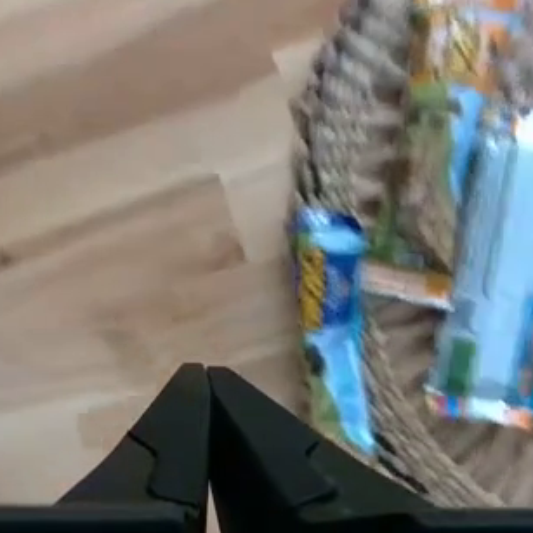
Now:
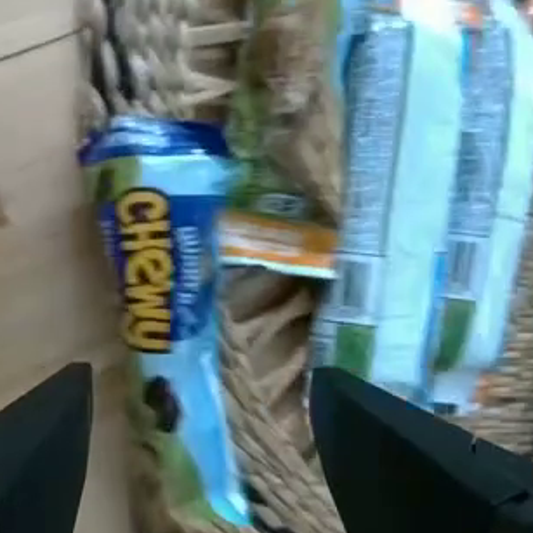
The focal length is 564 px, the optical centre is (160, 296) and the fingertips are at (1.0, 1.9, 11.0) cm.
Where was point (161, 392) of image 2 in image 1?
[313, 354]
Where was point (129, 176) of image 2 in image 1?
[307, 242]
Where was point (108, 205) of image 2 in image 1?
[297, 256]
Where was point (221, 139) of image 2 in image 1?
[357, 223]
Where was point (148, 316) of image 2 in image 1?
[312, 313]
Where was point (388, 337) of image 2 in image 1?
[488, 351]
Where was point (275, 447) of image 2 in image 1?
[403, 415]
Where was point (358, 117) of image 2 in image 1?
[470, 205]
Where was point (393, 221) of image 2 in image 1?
[497, 274]
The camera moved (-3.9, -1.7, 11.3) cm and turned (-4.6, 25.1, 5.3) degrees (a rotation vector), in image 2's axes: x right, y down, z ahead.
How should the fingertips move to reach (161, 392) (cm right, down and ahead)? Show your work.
Match in image 1: (313, 354)
Lens distortion: small
Corrected for the turn = (313, 354) rotated by (4.6, -25.1, -5.3) degrees = (64, 305)
Parallax in x = 64 − 161 = -97 px
Pixels from centre = 64 − 160 = -96 px
Depth = (focal length × move right − pixels from centre × move ahead) / parallax = (564 × (-3.9) − (-96) × 11.3) / (-97) = (-2199.6 − (-1084.8)) / (-97) = -1114.8 / (-97) = 11.5 cm
Right of the camera = (x − centre x) × depth / focal length = (161 − 160) × 11.5 / 564 = 0.0 cm
Down from the camera = (y − centre y) × depth / focal length = (392 − 296) × 11.5 / 564 = 2.0 cm
Offset = (right, down, depth) − fingertips = (0.0, 2.0, 11.5) − (1.0, 1.9, 11.0) = (-1.0, 0.1, 0.5) cm
If I closed now, would that point be between the fingertips? yes
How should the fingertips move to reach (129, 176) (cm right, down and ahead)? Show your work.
Match in image 1: (307, 242)
Lens distortion: small
Corrected for the turn = (307, 242) rotated by (4.6, -25.1, -5.3) degrees = (48, 194)
Parallax in x = 48 − 129 = -81 px
Pixels from centre = 48 − 160 = -112 px
Depth = (focal length × move right − pixels from centre × move ahead) / parallax = (564 × (-3.9) − (-112) × 11.3) / (-81) = (-2199.6 − (-1265.6)) / (-81) = -934 / (-81) = 11.5 cm
Right of the camera = (x − centre x) × depth / focal length = (129 − 160) × 11.5 / 564 = -0.6 cm
Down from the camera = (y − centre y) × depth / focal length = (176 − 296) × 11.5 / 564 = -2.4 cm
Offset = (right, down, depth) − fingertips = (-0.6, -2.4, 11.5) − (1.0, 1.9, 11.0) = (-1.6, -4.3, 0.5) cm
If I closed now, would that point be between the fingertips? no
